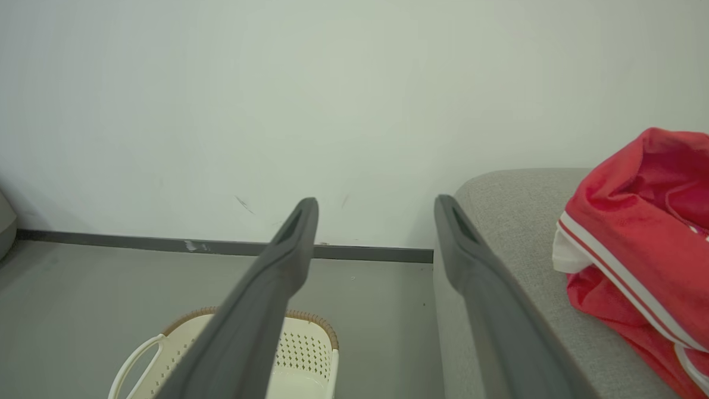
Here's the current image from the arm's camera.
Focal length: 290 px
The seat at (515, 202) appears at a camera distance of 14.4 inches.
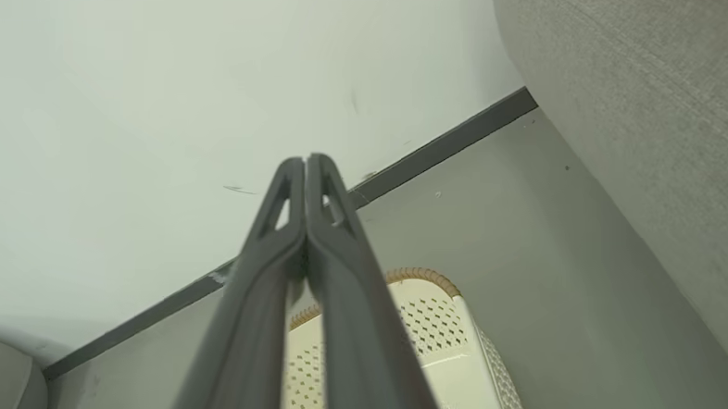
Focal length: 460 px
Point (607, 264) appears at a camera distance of 21.4 inches.
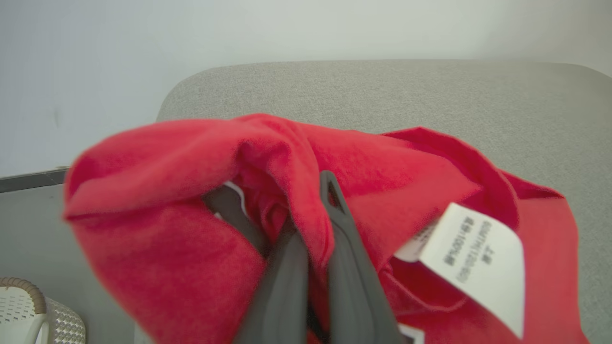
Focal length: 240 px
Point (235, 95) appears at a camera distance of 8.1 inches.
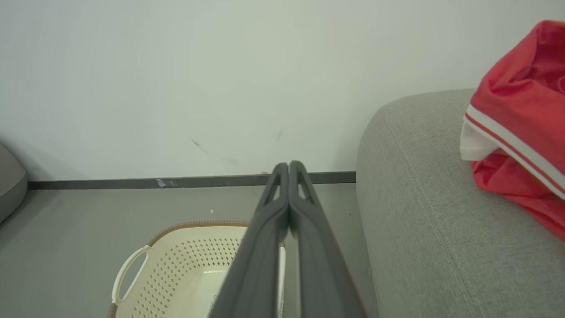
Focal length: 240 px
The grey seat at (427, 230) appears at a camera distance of 9.8 inches.
